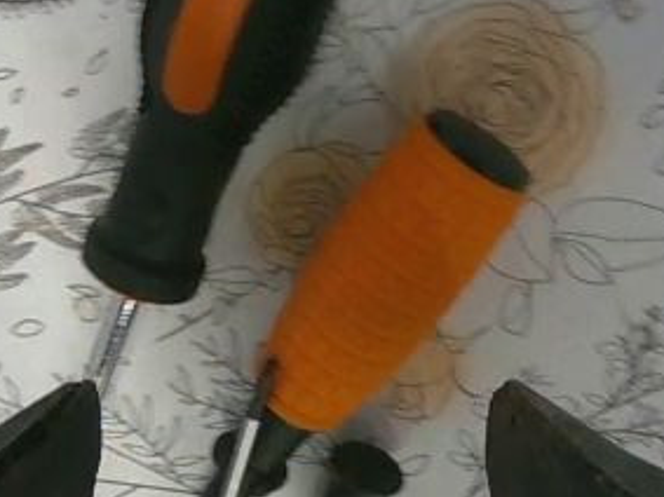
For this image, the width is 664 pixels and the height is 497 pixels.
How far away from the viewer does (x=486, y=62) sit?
17.3 cm

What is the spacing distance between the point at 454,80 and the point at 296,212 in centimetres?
4.0

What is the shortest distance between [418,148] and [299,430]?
0.061 m

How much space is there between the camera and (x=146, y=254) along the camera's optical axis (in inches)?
6.74

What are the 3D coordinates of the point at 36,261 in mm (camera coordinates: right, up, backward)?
(-66, -3, -202)

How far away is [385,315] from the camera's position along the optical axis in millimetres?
162

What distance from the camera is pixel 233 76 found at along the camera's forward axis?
0.156 meters

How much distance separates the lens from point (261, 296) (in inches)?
7.58

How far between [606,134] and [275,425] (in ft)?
0.271

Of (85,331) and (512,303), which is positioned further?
(85,331)

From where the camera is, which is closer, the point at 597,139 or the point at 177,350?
the point at 597,139

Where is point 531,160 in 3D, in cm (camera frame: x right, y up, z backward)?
(3.7, 1.6, -17.5)

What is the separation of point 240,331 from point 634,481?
10.9 cm

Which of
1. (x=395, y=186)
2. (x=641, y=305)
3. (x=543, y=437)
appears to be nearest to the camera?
(x=543, y=437)

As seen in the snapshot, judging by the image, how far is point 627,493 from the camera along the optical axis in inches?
3.77

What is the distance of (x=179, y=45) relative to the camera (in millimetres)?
155

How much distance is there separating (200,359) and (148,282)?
0.033 meters

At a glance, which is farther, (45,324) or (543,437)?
(45,324)

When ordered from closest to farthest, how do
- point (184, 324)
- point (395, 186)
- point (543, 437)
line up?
1. point (543, 437)
2. point (395, 186)
3. point (184, 324)

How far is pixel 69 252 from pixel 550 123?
4.12 inches

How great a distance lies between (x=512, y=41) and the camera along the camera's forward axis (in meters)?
0.171

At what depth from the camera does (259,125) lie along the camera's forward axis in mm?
169

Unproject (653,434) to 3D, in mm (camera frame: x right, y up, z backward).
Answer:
(63, -37, -181)
